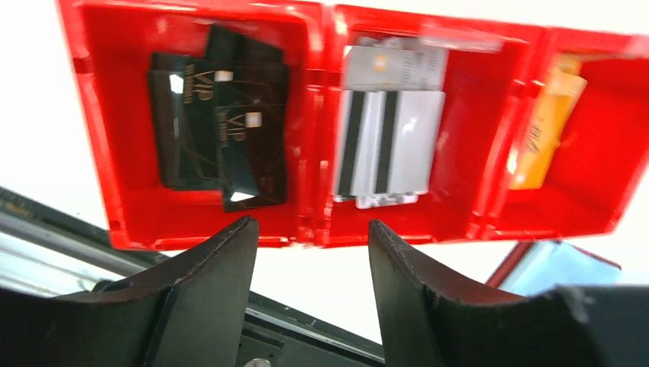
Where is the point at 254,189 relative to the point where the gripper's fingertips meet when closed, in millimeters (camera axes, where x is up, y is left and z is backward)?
(15, 48, -111)

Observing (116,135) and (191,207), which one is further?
(191,207)

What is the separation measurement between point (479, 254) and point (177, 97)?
328 mm

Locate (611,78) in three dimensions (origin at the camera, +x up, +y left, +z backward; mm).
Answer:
(84, -222, -251)

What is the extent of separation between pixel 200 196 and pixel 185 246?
0.143 ft

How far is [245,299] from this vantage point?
13.0 centimetres

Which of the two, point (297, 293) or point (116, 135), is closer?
point (116, 135)

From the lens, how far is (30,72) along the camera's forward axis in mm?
223

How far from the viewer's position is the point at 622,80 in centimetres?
24.3

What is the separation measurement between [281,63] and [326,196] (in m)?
0.10

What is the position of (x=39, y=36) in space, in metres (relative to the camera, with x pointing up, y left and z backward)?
(0.099, 0.185, -0.214)

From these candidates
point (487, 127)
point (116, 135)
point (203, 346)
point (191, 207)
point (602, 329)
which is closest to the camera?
point (602, 329)

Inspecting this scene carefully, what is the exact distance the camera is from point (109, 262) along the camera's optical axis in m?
0.30

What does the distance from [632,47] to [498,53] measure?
7.3 centimetres

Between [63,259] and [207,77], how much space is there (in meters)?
0.21

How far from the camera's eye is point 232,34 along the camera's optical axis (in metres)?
0.22

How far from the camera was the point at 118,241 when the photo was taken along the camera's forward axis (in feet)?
0.65

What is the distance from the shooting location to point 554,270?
1.211ft

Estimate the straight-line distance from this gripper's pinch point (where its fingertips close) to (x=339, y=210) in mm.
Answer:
138

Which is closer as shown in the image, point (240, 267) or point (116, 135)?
point (240, 267)

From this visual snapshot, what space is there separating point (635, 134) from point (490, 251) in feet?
0.55

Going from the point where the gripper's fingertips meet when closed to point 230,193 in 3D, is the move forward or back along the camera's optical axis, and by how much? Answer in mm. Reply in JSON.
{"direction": "forward", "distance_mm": 107}

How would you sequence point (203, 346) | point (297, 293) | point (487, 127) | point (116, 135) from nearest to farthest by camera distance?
1. point (203, 346)
2. point (116, 135)
3. point (487, 127)
4. point (297, 293)

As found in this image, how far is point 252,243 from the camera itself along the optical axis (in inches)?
5.53

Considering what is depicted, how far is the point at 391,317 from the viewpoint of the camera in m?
0.10

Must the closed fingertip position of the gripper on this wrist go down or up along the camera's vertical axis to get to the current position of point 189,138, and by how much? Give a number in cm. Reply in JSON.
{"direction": "up", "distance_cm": 5.2}

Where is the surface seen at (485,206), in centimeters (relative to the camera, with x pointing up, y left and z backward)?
(-1.3, -11.2, -22.6)
